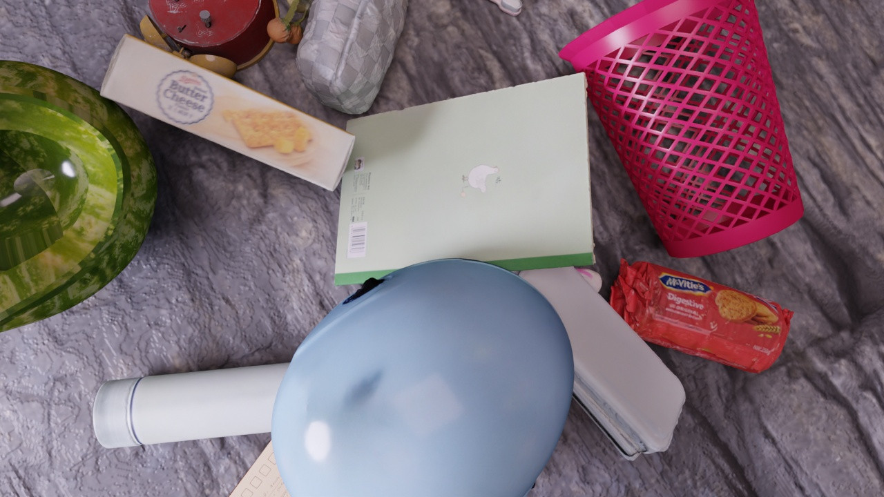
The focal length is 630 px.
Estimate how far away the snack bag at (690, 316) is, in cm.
63.3
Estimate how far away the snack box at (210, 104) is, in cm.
58.7
